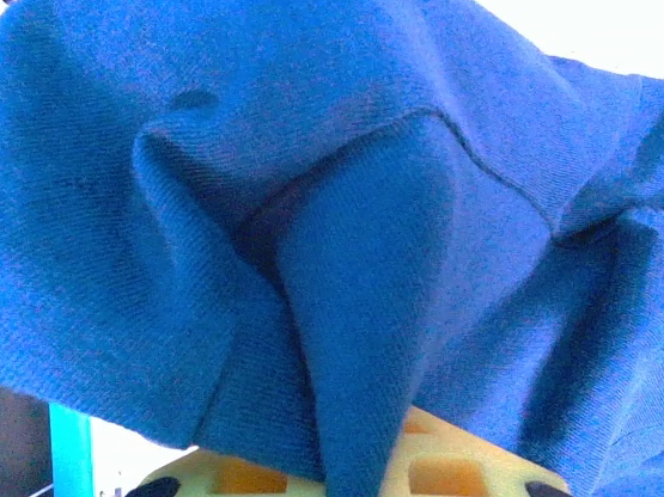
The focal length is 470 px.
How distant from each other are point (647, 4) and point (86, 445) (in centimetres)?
45.7

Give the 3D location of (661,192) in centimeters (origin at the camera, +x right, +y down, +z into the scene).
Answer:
(13.3, -2.3, 18.4)

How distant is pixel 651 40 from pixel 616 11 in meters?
0.020

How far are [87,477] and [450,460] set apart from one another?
0.396 meters

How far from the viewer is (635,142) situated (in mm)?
189

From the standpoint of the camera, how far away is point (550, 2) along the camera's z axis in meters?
0.220

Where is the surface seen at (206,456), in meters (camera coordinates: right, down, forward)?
(-0.019, 0.031, 0.069)

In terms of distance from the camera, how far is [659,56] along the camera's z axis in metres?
0.206

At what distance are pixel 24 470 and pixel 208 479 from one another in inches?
15.22

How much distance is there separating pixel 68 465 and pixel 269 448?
0.394m

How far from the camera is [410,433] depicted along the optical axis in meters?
0.074

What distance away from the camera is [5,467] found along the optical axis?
0.339 m

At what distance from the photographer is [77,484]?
14.52 inches

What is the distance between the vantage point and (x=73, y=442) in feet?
1.203

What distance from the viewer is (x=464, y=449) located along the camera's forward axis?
0.228 feet

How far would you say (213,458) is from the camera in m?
0.069

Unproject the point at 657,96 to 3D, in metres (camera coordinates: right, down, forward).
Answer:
(0.139, -0.065, 0.194)
